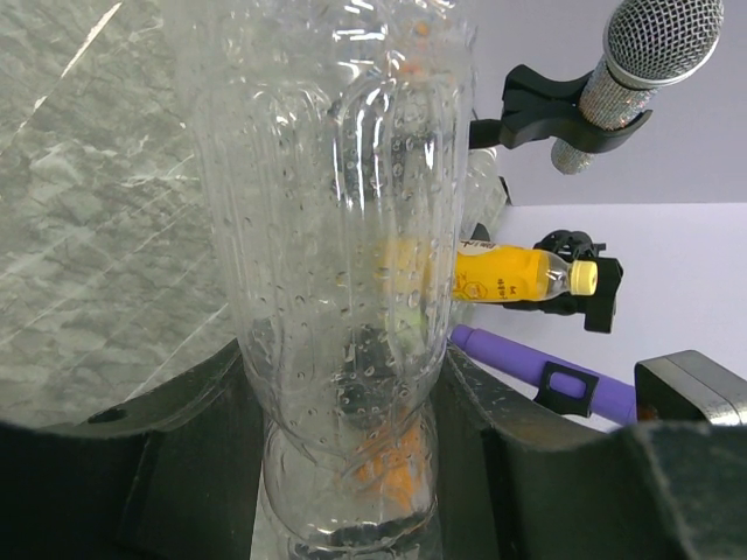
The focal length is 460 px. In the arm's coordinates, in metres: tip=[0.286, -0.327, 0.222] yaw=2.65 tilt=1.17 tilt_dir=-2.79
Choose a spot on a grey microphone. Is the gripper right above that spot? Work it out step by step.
Grey microphone: pixel (660, 41)
Where the gripper would land: (63, 287)
Error right in the image: about 0.151 m
Error up in the image: about 0.126 m
Image right, in the arm's axes = (cos(yaw), sin(yaw)) = (cos(2.65), sin(2.65)) = (-0.882, 0.472)
Image up, in the arm's axes = (-sin(yaw), cos(yaw)) = (-0.472, -0.882)
Move = error right * image right + error up * image up = 0.151 * (-0.882, 0.472) + 0.126 * (-0.472, -0.882) = (-0.193, -0.040) m
Goal = tip + move = (0.286, -0.327) + (-0.193, -0.040) = (0.093, -0.367) m
Length of the move = sqrt((-0.193)^2 + (-0.040)^2) = 0.197 m
Lined up (within 0.02 m)? 0.197 >= 0.02, so no
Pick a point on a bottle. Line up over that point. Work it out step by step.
Bottle: pixel (494, 273)
Where the gripper would land: (63, 287)
Error right in the image: about 0.302 m
Error up in the image: about -0.007 m, ignoring height (the point only appears above the landing spot because of the viewpoint)
Image right, in the arm's axes = (cos(yaw), sin(yaw)) = (cos(2.65), sin(2.65)) = (-0.882, 0.472)
Image up, in the arm's axes = (-sin(yaw), cos(yaw)) = (-0.472, -0.882)
Move = error right * image right + error up * image up = 0.302 * (-0.882, 0.472) + (-0.007) * (-0.472, -0.882) = (-0.263, 0.149) m
Goal = tip + move = (0.286, -0.327) + (-0.263, 0.149) = (0.023, -0.178) m
Length of the move = sqrt((-0.263)^2 + 0.149^2) = 0.302 m
Lined up before the move (within 0.02 m)? 0.302 >= 0.02, so no
